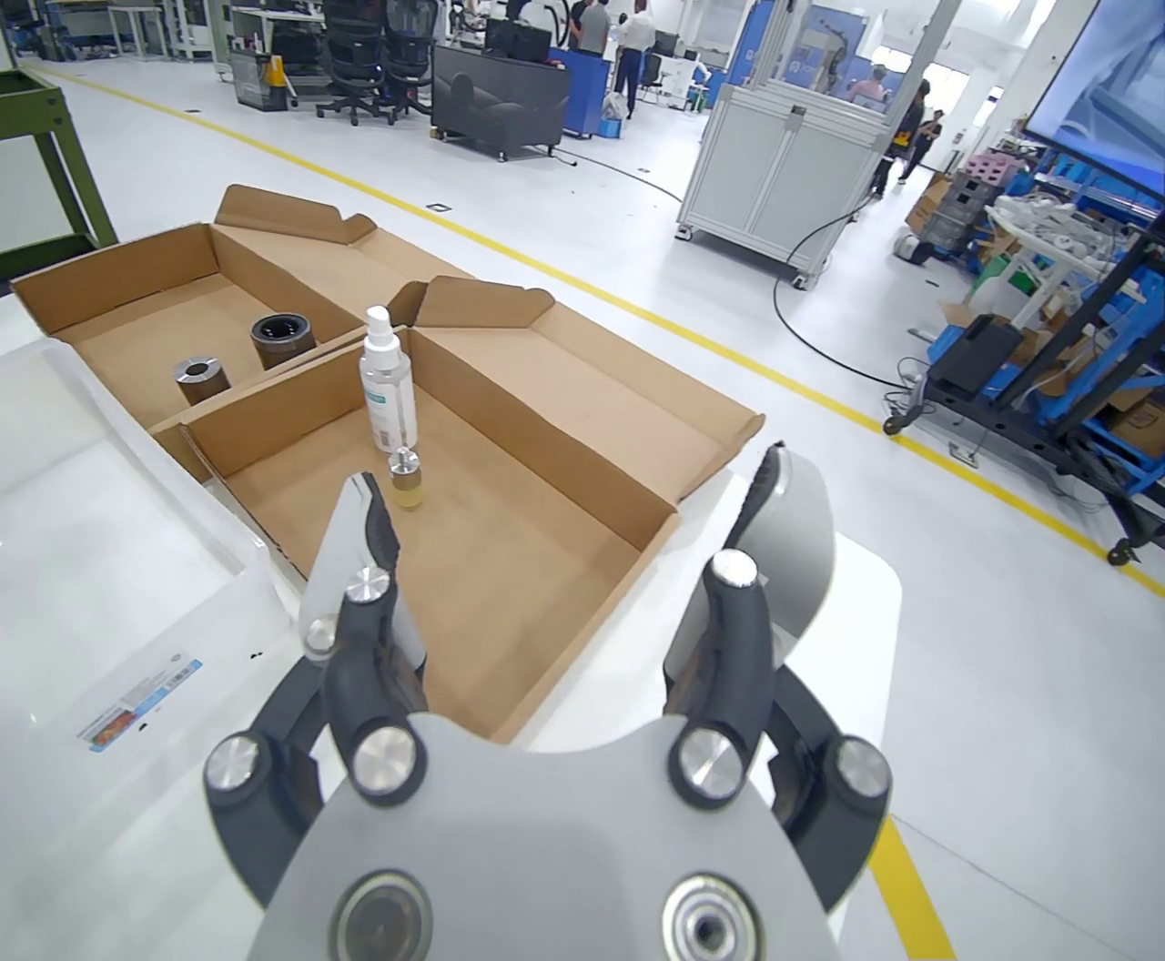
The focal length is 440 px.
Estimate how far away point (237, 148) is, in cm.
263.7
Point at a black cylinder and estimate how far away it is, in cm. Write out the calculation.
Location: (281, 338)
Endpoints: (256, 348), (310, 323)
Size in the image = sqrt((310 - 256)^2 + (348 - 323)^2) = 60 px
Real size ≈ 5.0 cm
Depth = focal length * real size / size in the image = 440 * 5.0 / 60 = 36.7 cm
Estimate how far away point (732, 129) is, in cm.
209.2
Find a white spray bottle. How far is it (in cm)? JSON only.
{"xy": [387, 391], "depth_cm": 35.2}
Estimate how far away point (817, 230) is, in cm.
216.6
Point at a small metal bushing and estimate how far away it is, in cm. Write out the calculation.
Location: (199, 377)
Endpoints: (179, 388), (223, 367)
Size in the image = sqrt((223 - 179)^2 + (388 - 367)^2) = 49 px
Real size ≈ 3.9 cm
Depth = focal length * real size / size in the image = 440 * 3.9 / 49 = 35.0 cm
